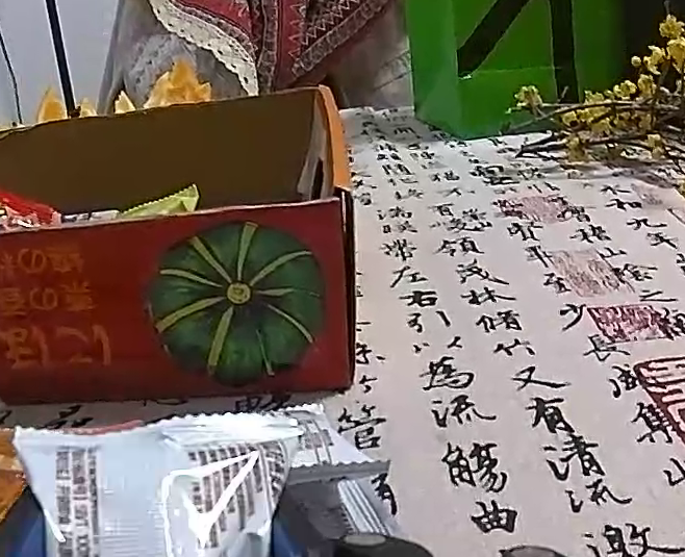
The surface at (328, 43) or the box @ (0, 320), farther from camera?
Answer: surface at (328, 43)
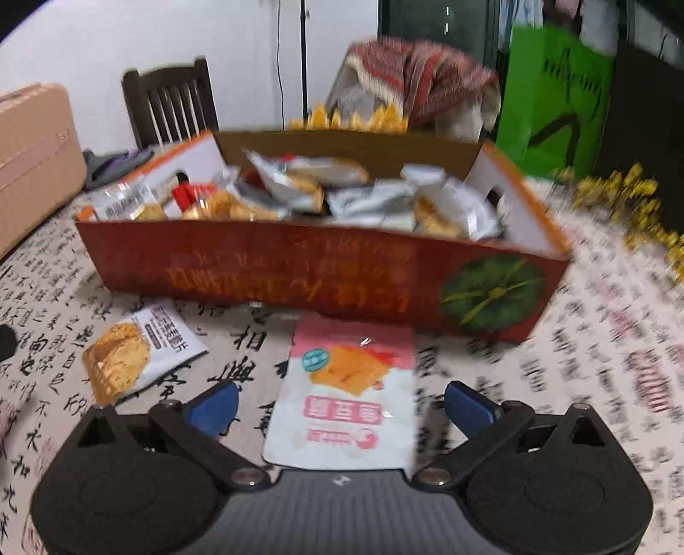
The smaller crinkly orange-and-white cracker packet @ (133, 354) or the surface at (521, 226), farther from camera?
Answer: surface at (521, 226)
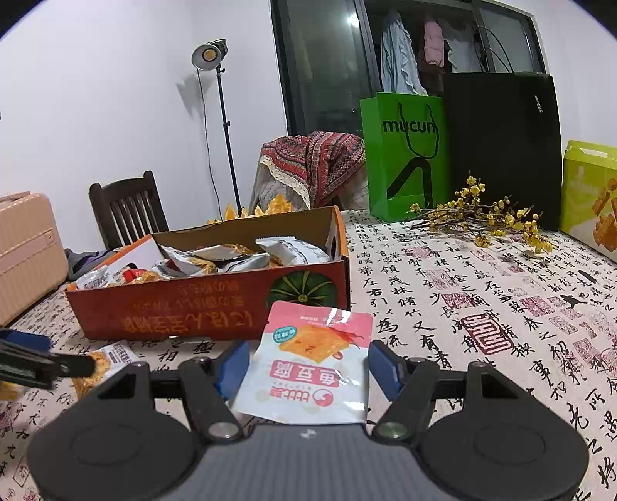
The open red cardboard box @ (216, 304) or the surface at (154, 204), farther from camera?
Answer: surface at (154, 204)
